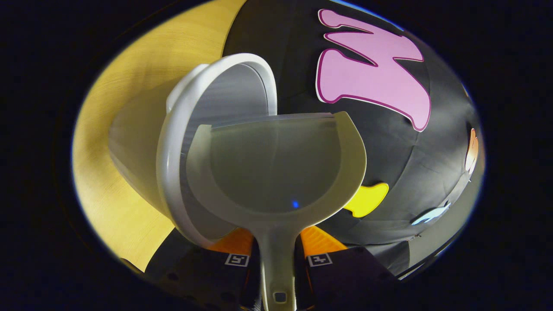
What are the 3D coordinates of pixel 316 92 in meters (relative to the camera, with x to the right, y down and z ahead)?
(0.088, -0.169, 0.268)

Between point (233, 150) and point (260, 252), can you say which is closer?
point (260, 252)

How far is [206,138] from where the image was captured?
17.3cm

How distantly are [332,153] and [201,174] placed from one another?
16.2 centimetres

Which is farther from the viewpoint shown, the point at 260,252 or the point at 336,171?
the point at 336,171

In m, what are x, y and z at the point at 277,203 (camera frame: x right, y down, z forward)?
(0.000, 0.057, 0.149)

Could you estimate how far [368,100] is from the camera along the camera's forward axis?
0.765ft

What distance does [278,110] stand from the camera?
0.324 metres

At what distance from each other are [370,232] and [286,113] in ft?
1.957

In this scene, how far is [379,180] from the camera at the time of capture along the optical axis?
30.5cm

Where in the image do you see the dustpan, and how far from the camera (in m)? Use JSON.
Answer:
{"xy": [277, 168], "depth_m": 0.164}

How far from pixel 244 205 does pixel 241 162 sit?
0.060m

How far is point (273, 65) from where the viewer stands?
0.272 metres

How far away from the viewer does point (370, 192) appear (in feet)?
1.070

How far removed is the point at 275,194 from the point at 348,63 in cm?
32.7

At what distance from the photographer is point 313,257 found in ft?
0.212

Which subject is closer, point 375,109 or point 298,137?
point 298,137

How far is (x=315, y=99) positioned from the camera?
281mm

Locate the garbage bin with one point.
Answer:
[182, 142]
